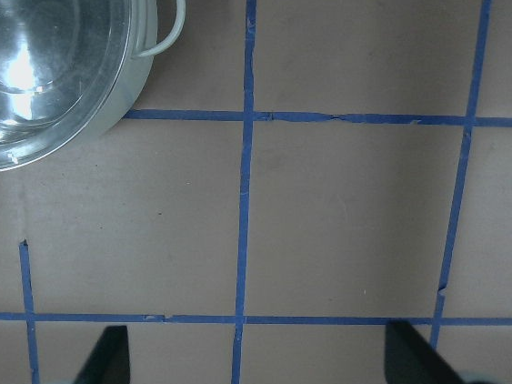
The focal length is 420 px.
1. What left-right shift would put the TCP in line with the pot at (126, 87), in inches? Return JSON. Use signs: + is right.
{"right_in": -3.6}
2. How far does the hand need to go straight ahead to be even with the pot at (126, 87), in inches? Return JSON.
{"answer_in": 7.6}
